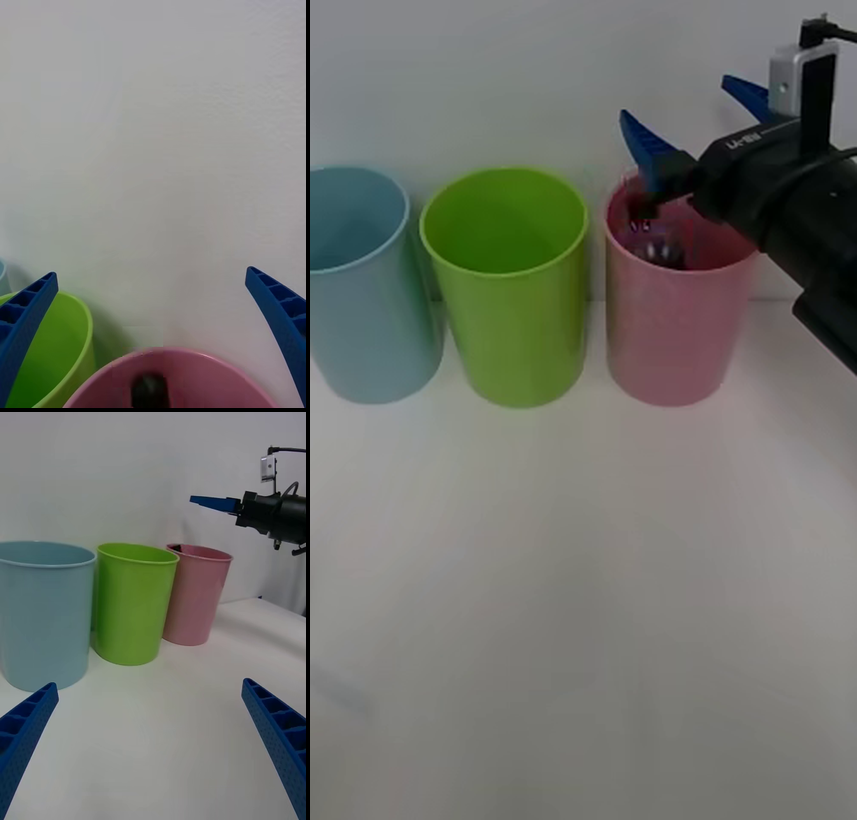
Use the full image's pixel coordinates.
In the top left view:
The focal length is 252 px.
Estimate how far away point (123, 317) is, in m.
0.300
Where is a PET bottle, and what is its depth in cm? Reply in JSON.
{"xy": [150, 390], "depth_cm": 21.5}
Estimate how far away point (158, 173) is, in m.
0.217
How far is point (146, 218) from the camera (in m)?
0.238
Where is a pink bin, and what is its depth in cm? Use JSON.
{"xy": [191, 376], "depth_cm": 21.7}
